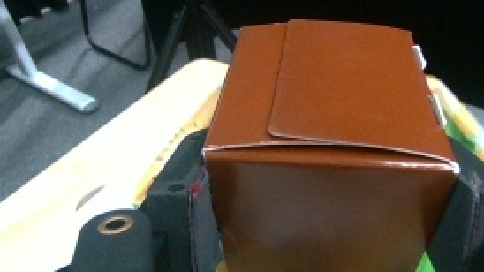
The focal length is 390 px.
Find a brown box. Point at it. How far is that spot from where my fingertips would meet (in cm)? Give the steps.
Where the fingertips would meet: pixel (315, 152), depth ~ 11.2 cm
Brown box: pixel (331, 159), depth ~ 8.0 cm
Forward = object depth - fingertip depth = 8.0 - 11.2 = -3.2 cm
Right of the fingertips ~ 0.1 cm
Down from the fingertips ~ 0.1 cm
Distance = sqrt(forward**2 + right**2 + down**2) = sqrt((-3.2)**2 + 0.1**2 + 0.1**2) = 3.2 cm
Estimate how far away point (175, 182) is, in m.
0.08
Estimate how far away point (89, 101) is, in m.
1.37
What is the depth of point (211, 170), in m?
0.08
